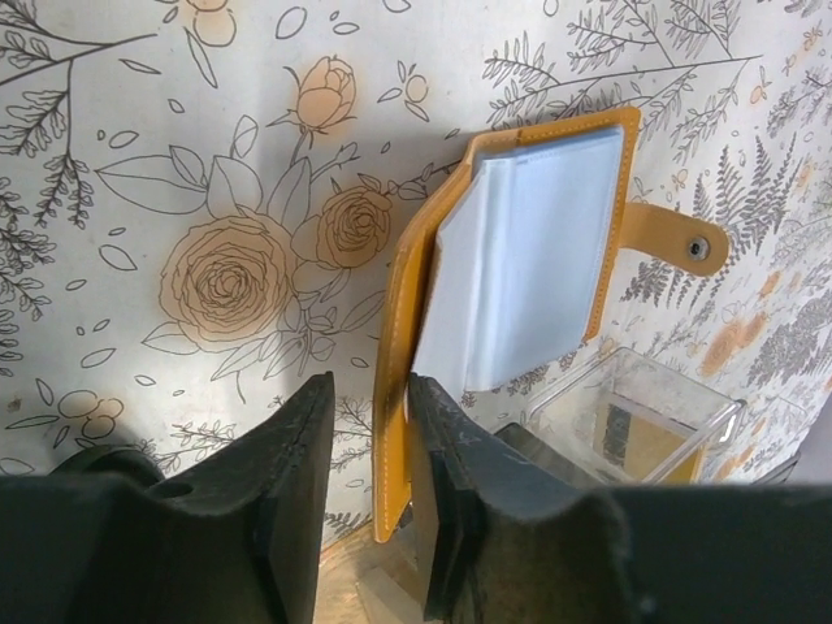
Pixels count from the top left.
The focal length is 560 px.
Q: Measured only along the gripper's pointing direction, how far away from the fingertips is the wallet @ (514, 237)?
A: Roughly 6.6 cm.
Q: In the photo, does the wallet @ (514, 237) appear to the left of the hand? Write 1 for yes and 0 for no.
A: 0
